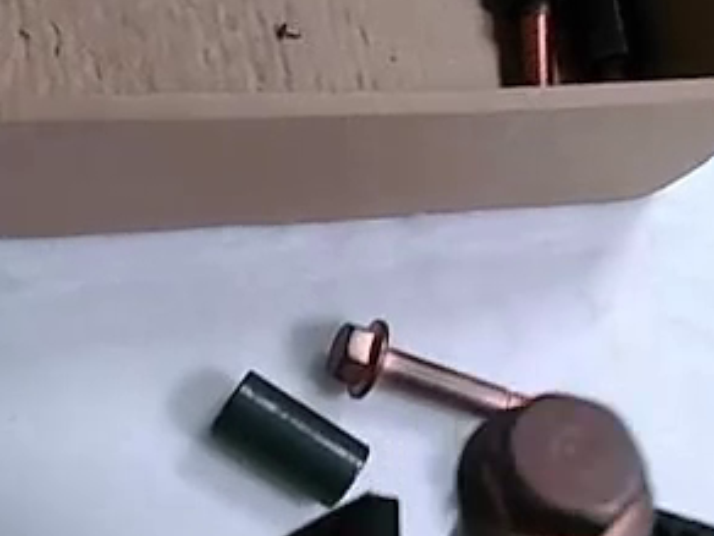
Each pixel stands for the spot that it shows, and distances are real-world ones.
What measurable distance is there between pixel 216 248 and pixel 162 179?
4.2 cm

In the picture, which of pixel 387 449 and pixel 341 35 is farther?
pixel 341 35

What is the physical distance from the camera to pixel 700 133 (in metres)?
0.279

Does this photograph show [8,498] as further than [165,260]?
No

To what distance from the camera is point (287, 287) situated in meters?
0.284

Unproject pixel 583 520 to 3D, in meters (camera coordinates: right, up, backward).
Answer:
(0.019, -0.021, -0.091)

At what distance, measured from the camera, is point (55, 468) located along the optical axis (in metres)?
0.253

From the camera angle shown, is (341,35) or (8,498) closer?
(8,498)

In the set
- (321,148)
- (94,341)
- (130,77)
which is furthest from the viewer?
(130,77)

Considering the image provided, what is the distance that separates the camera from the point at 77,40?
29.1 cm

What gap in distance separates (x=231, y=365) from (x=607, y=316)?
107 mm

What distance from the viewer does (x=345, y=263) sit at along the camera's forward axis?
0.291 meters

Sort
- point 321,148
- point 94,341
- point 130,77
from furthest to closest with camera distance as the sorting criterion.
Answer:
point 130,77
point 94,341
point 321,148

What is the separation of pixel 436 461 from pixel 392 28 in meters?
0.124

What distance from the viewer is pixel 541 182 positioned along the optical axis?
0.289 meters

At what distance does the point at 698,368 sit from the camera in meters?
0.309

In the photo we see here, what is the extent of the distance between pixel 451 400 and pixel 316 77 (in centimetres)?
9.6

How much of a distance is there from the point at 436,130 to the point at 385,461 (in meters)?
0.085

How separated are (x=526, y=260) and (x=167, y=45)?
11.1cm

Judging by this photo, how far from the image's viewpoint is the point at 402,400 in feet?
0.922

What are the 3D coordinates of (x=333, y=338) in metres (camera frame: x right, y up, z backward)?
(-0.006, -0.018, -0.282)

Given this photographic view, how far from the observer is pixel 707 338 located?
0.313 metres

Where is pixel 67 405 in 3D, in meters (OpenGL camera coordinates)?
(-0.066, -0.032, -0.259)
